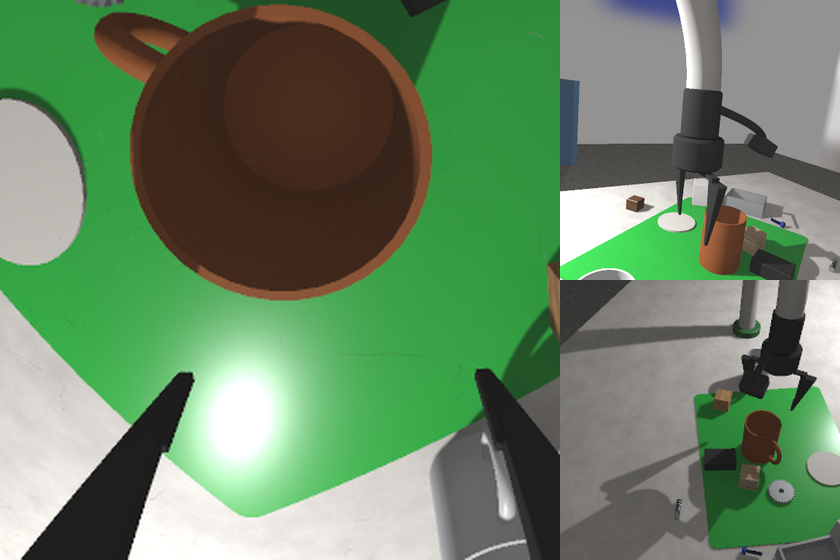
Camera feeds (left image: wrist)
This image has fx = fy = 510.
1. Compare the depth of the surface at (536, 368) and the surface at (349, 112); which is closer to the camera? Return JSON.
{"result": "surface at (349, 112)"}
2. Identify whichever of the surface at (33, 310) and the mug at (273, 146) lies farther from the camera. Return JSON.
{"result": "surface at (33, 310)"}
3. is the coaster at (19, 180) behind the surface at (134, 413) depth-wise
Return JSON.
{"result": false}
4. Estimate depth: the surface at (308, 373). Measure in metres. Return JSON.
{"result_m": 0.278}
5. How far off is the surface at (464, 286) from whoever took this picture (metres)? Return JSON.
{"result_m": 0.242}
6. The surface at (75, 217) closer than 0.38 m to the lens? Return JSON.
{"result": true}
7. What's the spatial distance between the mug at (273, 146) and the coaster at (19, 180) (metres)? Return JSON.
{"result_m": 0.137}
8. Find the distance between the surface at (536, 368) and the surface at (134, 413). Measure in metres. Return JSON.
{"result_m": 0.244}
